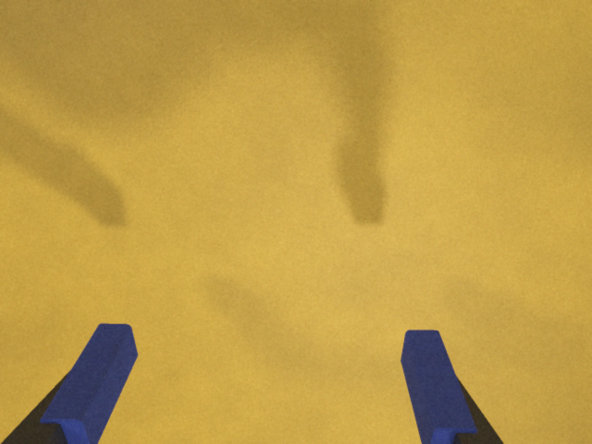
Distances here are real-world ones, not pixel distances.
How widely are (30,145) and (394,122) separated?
13.1 cm

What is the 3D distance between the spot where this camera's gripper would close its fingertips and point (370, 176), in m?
0.071

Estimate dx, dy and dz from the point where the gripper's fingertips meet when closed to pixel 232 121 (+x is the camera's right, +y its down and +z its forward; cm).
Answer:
(-1.4, -7.3, 1.7)

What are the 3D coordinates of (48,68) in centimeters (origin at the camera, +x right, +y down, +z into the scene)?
(-8.3, -5.1, 14.3)

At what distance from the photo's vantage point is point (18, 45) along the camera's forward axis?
14.0 cm

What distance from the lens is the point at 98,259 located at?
0.176 m

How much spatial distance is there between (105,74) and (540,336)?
0.208 metres

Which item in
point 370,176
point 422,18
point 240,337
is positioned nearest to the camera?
point 422,18

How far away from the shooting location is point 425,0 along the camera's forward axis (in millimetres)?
135

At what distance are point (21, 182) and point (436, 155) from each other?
155mm

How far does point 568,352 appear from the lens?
0.199 metres

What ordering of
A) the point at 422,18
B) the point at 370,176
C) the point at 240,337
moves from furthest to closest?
the point at 240,337
the point at 370,176
the point at 422,18

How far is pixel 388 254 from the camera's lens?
17.6 centimetres

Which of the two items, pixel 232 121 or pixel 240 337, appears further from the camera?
pixel 240 337

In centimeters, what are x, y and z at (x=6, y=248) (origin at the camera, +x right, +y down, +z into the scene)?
(-11.7, 1.1, 17.3)

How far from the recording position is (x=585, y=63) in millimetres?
143

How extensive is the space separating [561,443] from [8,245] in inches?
11.14

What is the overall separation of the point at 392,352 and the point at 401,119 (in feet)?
0.354

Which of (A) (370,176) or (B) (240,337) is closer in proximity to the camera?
(A) (370,176)

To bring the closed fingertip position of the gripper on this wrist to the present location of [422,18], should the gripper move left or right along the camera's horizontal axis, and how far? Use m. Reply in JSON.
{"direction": "right", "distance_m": 0.049}

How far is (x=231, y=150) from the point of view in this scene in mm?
156

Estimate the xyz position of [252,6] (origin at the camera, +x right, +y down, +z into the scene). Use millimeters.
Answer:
(-14, -68, 135)

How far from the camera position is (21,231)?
0.170 metres

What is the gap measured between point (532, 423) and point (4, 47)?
0.281 meters

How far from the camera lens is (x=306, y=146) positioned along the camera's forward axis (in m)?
0.155
